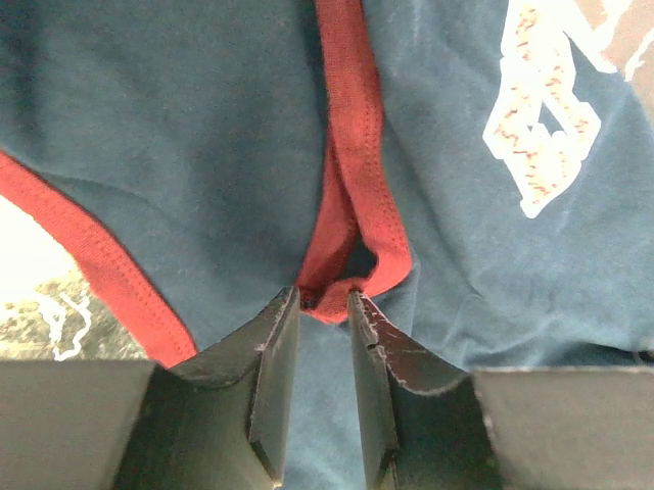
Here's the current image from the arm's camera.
[request] Please tell me whether point (291, 84) or point (316, 468) is farther from the camera.
[reply] point (316, 468)
[request] Point (569, 322) closer than point (384, 129)?
[reply] no
[request] Is it more than 9 inches from the camera to point (363, 47)?
[reply] no
[request] What distance is point (292, 214) from the camera at, in inches? Leave out the unit.
[reply] 5.9
[request] Camera distance of point (324, 61), in inches? Leave out the unit.
[reply] 4.9
